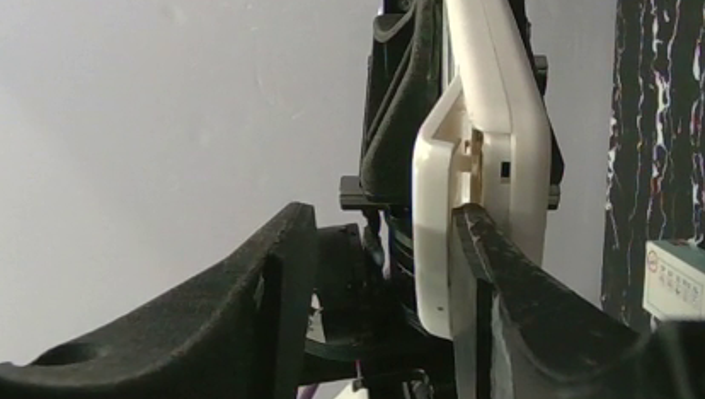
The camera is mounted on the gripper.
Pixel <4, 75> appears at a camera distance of 26.6 inches.
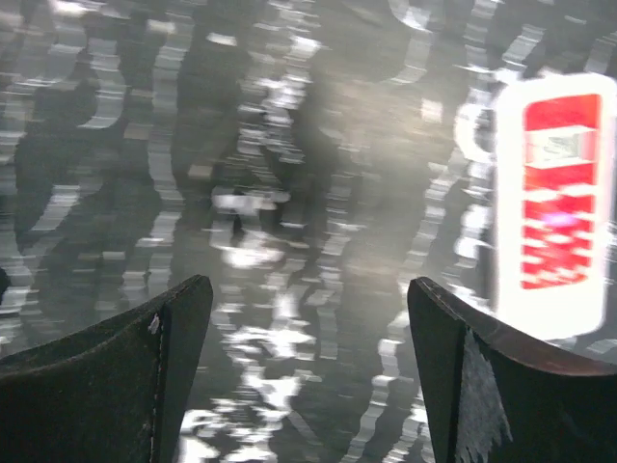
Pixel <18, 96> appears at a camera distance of 7.7 inches.
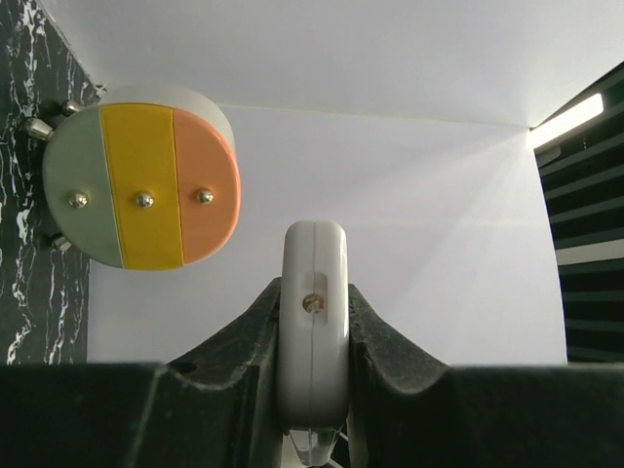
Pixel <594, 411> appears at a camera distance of 1.2 inches.
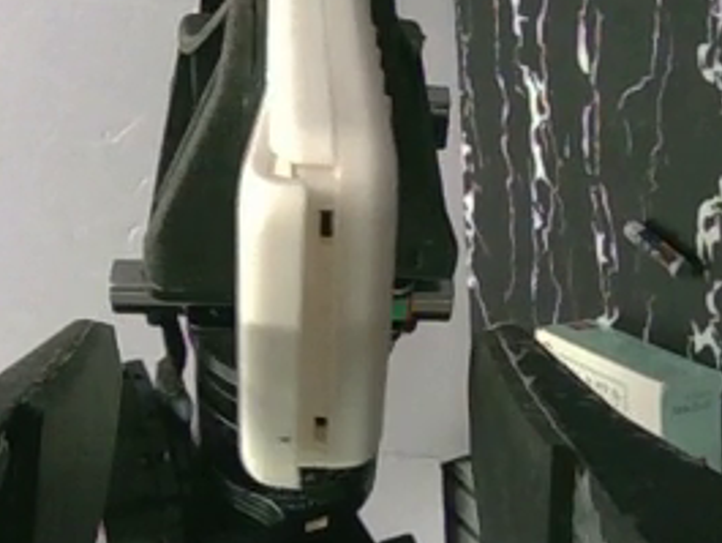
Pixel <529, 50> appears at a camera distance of 25.4 inches.
